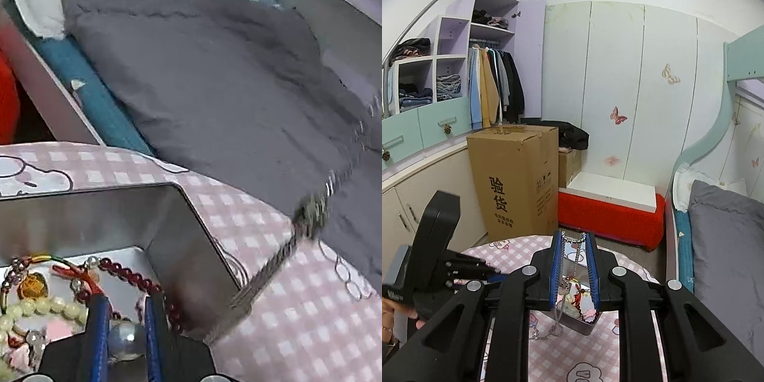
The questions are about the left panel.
How far back from the lens is the silver pearl-like bead @ <125, 340>? Give it in cm. It's about 11.4 centimetres away.
Depth estimate for the point at <204, 218>, please. Give it in cm. The point at <204, 218> sits about 34.2 centimetres away.
Tell me the distance from the viewpoint to the point at <195, 97>. Give it in cm. That's 92.3 centimetres.
What's the additional depth of the point at <368, 312> compared with the open silver tin @ <57, 218>? Give it in cm. The point at <368, 312> is farther by 12.9 centimetres.
